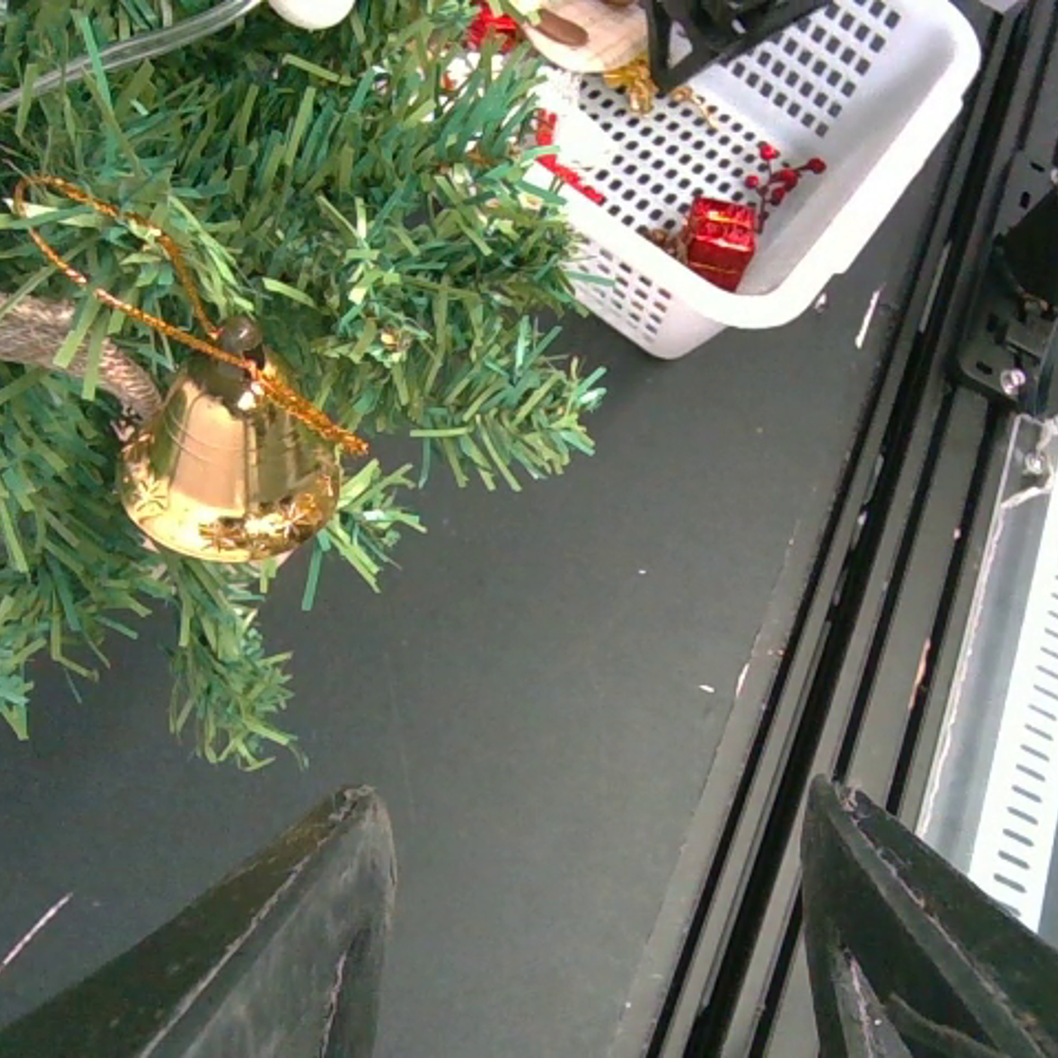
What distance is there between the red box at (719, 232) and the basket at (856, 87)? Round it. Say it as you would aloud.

fifteen centimetres

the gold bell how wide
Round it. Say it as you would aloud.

three centimetres

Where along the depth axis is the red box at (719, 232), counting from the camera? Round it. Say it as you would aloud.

forty-four centimetres

